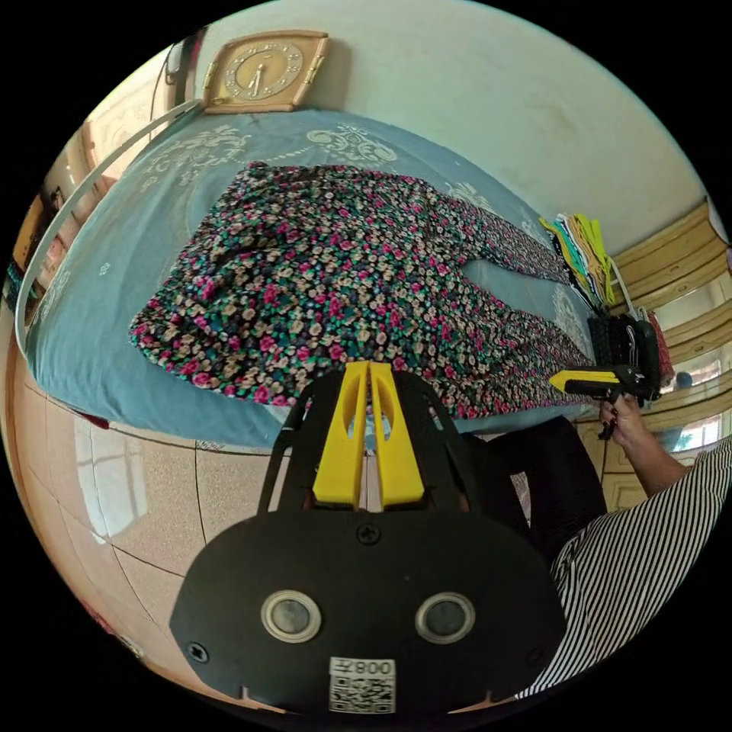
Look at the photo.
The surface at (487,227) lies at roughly 60.9 cm from the camera.
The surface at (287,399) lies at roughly 27.5 cm from the camera.
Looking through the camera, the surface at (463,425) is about 39.7 cm away.
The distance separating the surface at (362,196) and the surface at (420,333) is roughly 37.7 cm.
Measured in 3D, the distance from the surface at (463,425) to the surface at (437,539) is 39.6 cm.
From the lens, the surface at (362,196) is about 41.8 cm away.
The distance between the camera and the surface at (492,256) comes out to 56.1 cm.
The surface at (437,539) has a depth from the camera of 4.5 cm.
